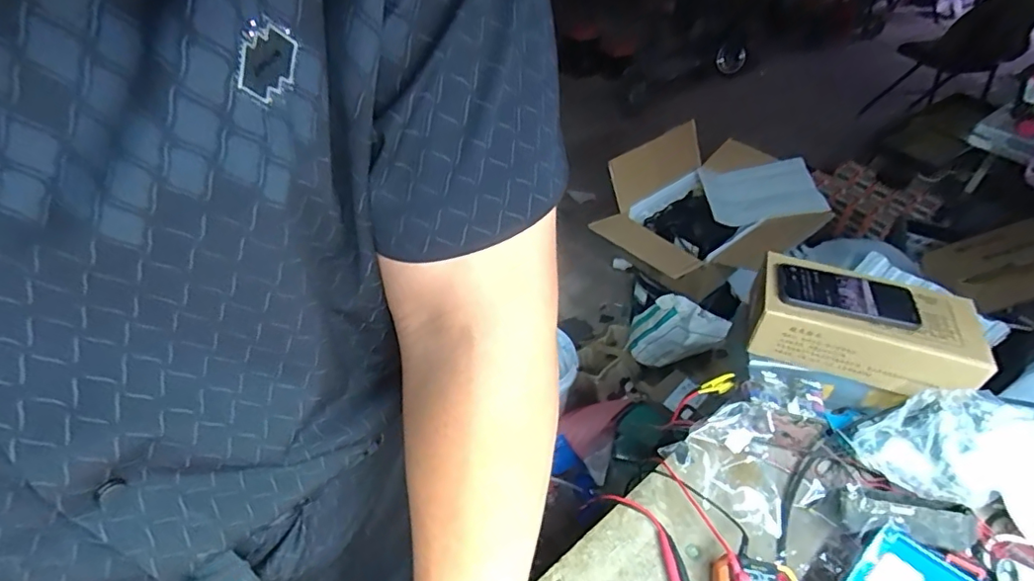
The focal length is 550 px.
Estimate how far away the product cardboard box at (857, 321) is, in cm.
70.9
